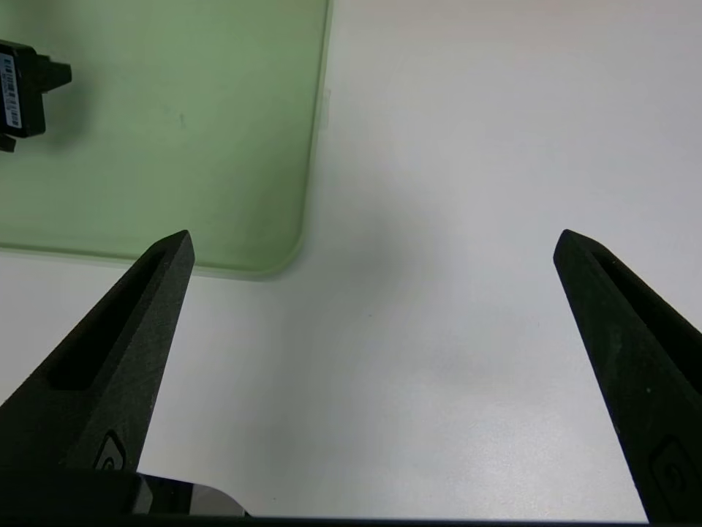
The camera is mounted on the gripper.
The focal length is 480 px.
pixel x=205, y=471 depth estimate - 31.3 cm
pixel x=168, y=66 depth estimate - 36.0 cm
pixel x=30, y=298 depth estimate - 34.7 cm
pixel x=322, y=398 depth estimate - 31.1 cm
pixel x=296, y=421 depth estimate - 31.1 cm
